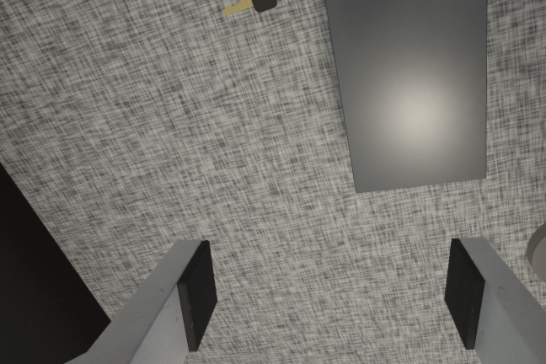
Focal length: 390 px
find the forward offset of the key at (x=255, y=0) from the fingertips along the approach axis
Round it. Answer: The along-axis distance from the fingertips to the key at (x=255, y=0) works out to 27 cm.
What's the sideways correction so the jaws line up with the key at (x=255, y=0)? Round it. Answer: The left/right gap between the gripper fingers and the key at (x=255, y=0) measures 6 cm to the left.
